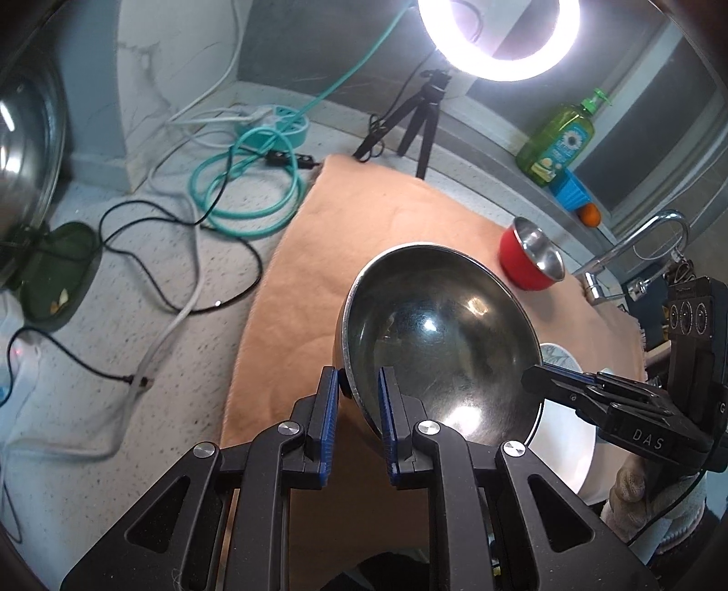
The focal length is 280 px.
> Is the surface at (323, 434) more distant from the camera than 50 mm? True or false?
True
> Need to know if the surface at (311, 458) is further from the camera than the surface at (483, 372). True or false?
False
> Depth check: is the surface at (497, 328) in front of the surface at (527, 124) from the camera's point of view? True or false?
True
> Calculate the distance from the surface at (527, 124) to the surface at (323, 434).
Approximately 700 mm
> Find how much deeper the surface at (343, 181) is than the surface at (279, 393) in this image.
Approximately 121 mm
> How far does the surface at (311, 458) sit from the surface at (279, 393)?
Approximately 130 mm
